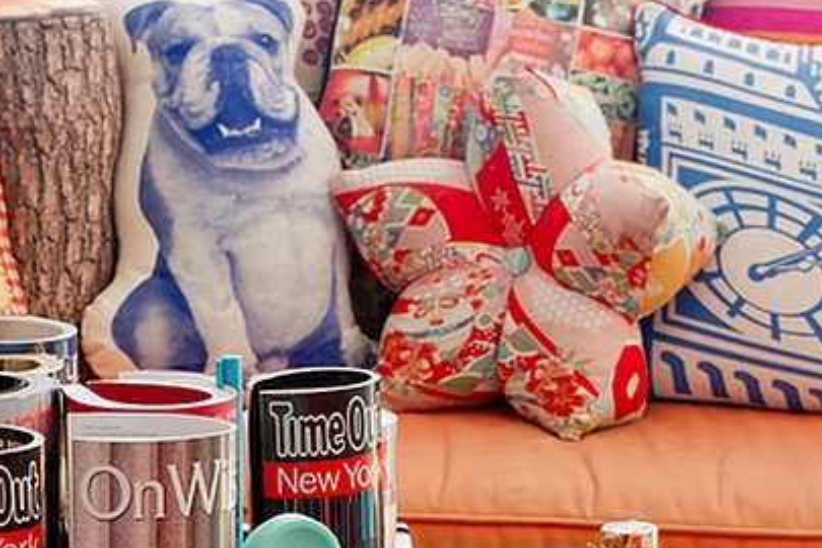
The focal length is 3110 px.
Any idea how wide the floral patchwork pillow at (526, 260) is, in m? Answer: 0.33
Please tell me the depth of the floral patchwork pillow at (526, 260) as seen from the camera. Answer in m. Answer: 2.95
